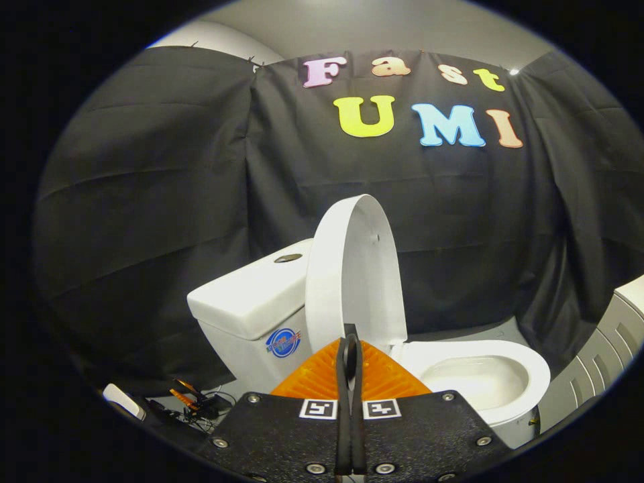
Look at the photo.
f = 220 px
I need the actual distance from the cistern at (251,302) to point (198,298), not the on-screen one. ~3.3 inches.
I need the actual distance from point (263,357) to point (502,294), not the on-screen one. ~50.4 inches.
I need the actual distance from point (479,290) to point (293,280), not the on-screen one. ~43.0 inches.
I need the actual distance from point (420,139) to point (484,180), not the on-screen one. ~15.5 inches.
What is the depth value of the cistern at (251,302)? ~8.5 inches.
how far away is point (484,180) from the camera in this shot ~32.9 inches.
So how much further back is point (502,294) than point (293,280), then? ~24.1 inches.
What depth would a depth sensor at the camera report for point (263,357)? ~8.0 inches.
